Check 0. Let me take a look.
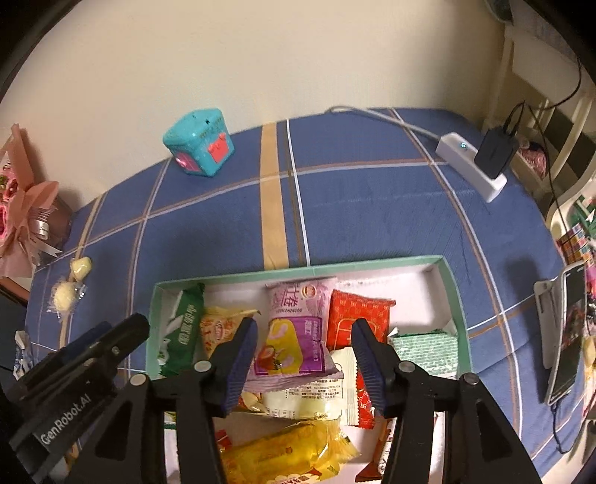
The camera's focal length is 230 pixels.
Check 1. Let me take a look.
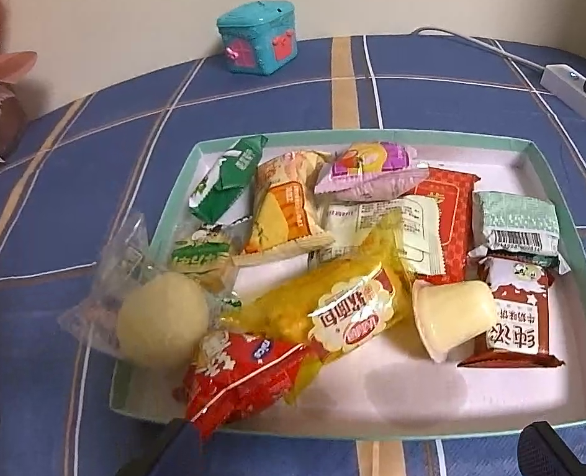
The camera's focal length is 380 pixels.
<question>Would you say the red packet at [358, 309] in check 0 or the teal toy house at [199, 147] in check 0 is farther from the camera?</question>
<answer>The teal toy house</answer>
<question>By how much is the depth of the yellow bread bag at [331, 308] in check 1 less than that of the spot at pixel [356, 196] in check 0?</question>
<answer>0.075m</answer>
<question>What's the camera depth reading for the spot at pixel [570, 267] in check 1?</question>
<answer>Around 0.205m</answer>
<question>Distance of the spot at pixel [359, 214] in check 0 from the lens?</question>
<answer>Around 0.242m</answer>
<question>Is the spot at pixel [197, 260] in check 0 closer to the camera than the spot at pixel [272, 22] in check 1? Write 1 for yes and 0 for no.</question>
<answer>1</answer>
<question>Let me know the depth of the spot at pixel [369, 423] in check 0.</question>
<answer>Around 0.147m</answer>
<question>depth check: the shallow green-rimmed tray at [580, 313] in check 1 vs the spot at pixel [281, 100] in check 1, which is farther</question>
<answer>The spot at pixel [281, 100] in check 1</answer>
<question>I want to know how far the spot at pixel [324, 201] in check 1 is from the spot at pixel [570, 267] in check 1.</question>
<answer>Around 0.173m</answer>
